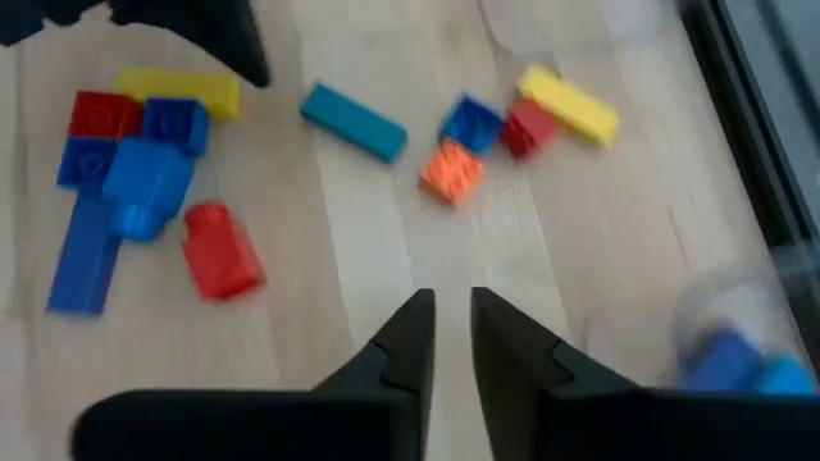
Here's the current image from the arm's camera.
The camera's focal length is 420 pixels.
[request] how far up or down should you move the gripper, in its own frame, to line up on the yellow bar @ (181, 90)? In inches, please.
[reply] up: 1.9 in
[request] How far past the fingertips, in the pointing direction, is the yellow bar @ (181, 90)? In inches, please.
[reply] 7.7 in
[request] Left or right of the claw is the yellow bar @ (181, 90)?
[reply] left
